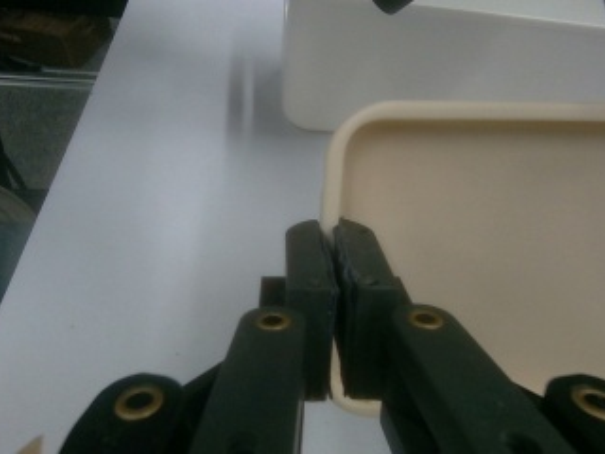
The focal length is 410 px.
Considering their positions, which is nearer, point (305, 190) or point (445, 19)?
point (445, 19)

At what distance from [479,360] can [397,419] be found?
0.018 metres

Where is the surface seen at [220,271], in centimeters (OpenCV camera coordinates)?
(-4.3, 2.3, 21.2)

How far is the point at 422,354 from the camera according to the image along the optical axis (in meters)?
0.061

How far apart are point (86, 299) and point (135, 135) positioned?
0.112 meters

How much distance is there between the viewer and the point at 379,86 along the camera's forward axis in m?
0.248

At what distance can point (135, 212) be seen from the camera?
22.4 cm

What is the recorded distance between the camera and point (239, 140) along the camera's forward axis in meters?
0.267

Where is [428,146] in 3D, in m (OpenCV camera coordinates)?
(0.031, -0.020, 0.103)

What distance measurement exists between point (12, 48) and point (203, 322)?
4.847ft

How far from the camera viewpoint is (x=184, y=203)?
0.763ft

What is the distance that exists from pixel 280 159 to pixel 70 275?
0.137 metres

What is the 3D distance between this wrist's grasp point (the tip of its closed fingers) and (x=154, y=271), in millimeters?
124

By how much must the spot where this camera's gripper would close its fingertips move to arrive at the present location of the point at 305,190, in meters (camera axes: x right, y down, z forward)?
(-0.003, -0.029, 0.140)

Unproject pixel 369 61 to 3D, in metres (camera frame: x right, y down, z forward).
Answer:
(0.038, -0.094, 0.234)

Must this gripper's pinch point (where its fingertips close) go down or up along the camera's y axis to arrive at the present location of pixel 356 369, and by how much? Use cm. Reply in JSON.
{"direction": "down", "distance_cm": 1.9}

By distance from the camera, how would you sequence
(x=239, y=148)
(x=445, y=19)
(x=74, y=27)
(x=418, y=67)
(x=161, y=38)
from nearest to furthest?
(x=445, y=19) → (x=418, y=67) → (x=239, y=148) → (x=161, y=38) → (x=74, y=27)

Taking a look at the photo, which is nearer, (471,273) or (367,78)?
(471,273)

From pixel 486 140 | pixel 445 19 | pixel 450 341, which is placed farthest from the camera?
pixel 445 19

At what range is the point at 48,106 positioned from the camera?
1195mm

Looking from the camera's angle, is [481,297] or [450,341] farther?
[481,297]

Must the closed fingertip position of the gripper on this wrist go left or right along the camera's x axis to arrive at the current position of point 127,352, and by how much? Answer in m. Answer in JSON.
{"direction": "left", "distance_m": 0.084}

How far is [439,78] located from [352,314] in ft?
0.693

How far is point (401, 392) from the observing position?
0.067 metres

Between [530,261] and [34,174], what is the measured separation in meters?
1.232

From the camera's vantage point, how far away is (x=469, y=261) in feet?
0.349

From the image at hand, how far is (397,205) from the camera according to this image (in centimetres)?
10.6
